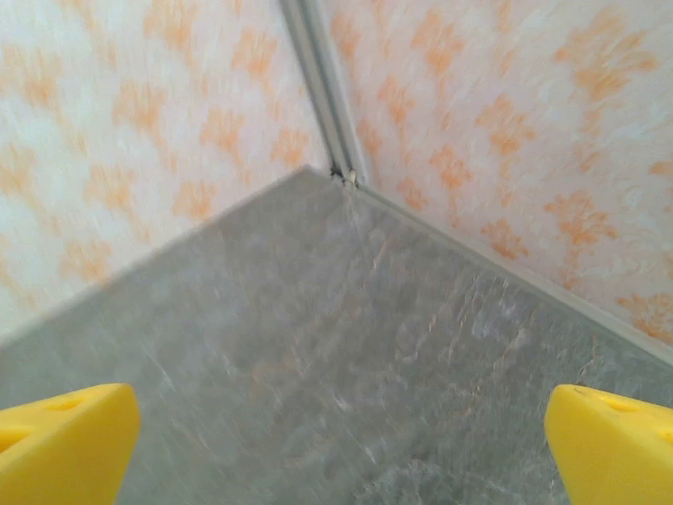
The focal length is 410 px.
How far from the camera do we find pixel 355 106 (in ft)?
1.67

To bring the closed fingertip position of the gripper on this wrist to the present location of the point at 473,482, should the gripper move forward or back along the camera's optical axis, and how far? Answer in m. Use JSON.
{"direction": "forward", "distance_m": 0.141}

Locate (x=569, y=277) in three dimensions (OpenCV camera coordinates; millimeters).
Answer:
(198, 24, 353)

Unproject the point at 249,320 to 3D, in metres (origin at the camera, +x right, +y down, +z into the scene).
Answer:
(-0.085, 0.066, 0.382)

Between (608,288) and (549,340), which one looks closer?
(549,340)

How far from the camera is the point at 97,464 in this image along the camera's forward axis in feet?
0.26

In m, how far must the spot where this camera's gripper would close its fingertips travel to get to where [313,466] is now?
0.20

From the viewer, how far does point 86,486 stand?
7.7cm

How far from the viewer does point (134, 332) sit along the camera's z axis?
0.41 m

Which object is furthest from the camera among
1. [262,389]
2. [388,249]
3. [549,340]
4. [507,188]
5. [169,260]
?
[169,260]

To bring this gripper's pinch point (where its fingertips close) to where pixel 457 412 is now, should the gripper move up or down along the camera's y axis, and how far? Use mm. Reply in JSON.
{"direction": "down", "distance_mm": 72}

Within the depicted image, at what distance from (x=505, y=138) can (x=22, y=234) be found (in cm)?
48.7

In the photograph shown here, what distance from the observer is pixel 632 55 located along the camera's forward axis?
221mm

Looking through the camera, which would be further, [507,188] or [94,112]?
[94,112]

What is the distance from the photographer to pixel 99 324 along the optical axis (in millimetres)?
437

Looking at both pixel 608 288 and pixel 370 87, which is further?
pixel 370 87

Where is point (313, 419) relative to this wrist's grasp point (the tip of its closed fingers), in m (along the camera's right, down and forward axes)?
(-0.019, 0.085, 0.197)

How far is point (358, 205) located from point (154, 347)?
0.26 m

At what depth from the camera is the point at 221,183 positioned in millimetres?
526

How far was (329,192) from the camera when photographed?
51.6cm

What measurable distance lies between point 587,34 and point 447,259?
0.20 metres

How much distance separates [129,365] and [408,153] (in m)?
0.36

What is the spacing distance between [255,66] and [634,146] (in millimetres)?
400

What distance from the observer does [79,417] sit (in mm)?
75

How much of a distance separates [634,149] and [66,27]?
0.48 metres

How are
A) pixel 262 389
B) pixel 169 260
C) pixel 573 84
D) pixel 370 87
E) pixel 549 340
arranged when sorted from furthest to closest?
1. pixel 169 260
2. pixel 370 87
3. pixel 262 389
4. pixel 549 340
5. pixel 573 84

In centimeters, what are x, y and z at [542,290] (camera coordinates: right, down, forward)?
(16.0, 3.3, 32.5)
